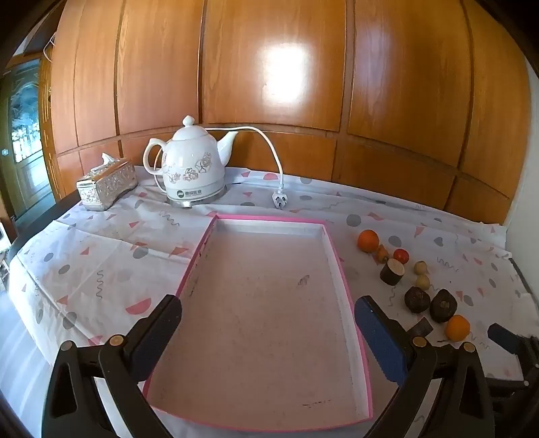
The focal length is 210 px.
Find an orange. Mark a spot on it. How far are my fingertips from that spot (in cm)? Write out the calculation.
Where the fingertips would meet: at (267, 288), depth ≈ 13.1 cm
Orange: at (367, 239), depth ≈ 32.0 cm
Forward = object depth − fingertip depth = 32.0 − 13.1 = 18.9 cm
Right of the fingertips ≈ 16.8 cm
Down from the fingertips ≈ -2.7 cm
Total distance = √(forward² + right² + down²) = √(18.9² + 16.8² + (-2.7)²) = 25.4 cm
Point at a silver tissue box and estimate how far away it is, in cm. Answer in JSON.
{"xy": [107, 181], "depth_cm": 41.9}
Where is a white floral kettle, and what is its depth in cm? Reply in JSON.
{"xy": [193, 161], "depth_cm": 38.8}
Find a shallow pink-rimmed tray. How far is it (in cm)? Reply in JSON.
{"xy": [266, 347], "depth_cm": 18.7}
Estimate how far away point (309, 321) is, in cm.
21.5
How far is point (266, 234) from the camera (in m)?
0.350
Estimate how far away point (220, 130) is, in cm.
50.8
